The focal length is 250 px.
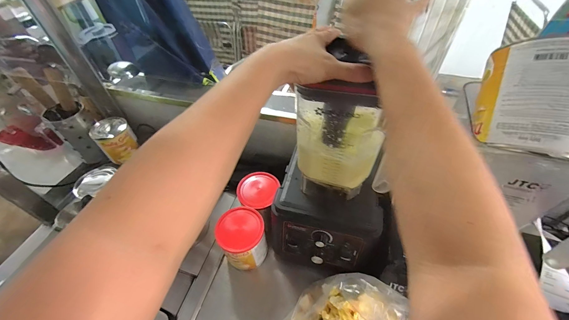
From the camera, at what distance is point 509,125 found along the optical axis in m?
0.244

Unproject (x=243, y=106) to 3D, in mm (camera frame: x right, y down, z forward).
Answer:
(-37, -47, 220)

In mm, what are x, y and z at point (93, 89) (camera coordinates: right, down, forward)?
(-562, -208, 733)

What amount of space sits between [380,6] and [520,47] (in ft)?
0.476

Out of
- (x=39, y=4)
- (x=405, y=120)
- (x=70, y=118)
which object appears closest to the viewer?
(x=405, y=120)

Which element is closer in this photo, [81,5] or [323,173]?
[323,173]

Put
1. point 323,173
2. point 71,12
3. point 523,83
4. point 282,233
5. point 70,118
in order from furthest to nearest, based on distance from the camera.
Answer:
point 71,12 > point 70,118 > point 282,233 > point 323,173 > point 523,83

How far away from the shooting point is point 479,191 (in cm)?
16.7

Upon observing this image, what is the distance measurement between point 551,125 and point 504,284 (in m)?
0.175

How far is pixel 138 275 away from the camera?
153 millimetres

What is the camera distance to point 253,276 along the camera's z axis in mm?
563

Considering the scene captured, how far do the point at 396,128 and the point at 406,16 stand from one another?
0.114 m

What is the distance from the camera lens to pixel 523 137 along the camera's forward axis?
9.27 inches

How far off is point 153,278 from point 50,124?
31.14 inches

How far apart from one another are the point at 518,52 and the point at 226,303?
2.026 feet

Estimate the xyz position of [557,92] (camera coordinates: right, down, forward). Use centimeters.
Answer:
(24.8, -6.1, 22.6)

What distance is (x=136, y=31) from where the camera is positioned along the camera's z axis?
7.001ft

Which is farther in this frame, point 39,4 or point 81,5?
point 81,5

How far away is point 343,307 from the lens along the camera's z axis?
41.6 centimetres

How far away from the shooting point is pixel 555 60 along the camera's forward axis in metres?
0.227

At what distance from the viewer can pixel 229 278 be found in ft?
1.852

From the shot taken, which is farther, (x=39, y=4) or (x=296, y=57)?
(x=39, y=4)

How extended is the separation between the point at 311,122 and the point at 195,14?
2463mm
